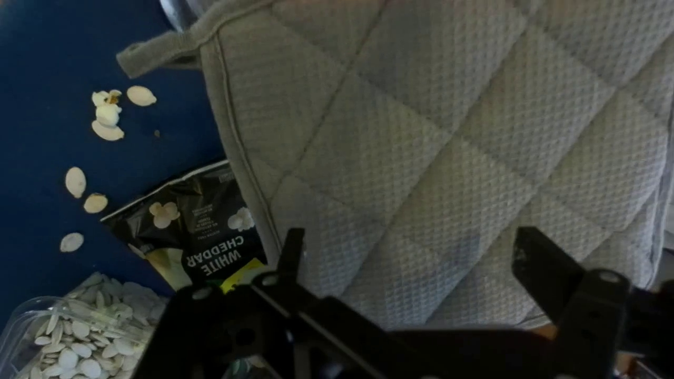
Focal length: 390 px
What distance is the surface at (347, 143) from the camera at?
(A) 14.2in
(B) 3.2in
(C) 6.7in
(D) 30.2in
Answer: (C)
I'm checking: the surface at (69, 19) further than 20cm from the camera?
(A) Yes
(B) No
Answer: (A)
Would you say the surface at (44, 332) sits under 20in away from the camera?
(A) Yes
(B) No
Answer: (A)
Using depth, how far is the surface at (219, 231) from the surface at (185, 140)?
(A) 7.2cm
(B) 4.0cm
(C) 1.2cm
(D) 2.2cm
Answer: (A)
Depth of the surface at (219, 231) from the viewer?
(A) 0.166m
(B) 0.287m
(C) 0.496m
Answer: (B)
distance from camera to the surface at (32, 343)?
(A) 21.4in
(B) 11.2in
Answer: (B)
